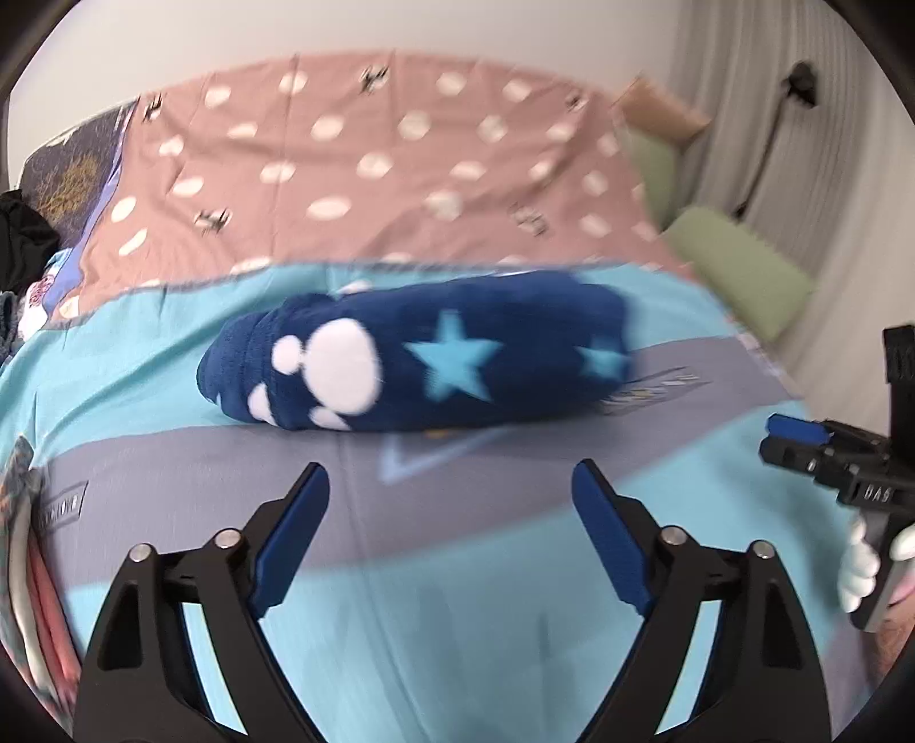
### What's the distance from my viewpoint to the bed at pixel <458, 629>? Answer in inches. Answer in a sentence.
The distance between the lens and the bed at pixel <458, 629> is 5 in.

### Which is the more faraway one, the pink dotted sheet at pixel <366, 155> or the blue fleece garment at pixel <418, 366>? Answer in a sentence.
Of the pink dotted sheet at pixel <366, 155> and the blue fleece garment at pixel <418, 366>, the more remote from the camera is the pink dotted sheet.

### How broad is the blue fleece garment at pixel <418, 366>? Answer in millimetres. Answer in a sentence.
The breadth of the blue fleece garment at pixel <418, 366> is about 101 mm.

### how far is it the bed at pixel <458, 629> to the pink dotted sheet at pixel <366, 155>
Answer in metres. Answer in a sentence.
The actual distance between the bed at pixel <458, 629> and the pink dotted sheet at pixel <366, 155> is close to 0.77 m.

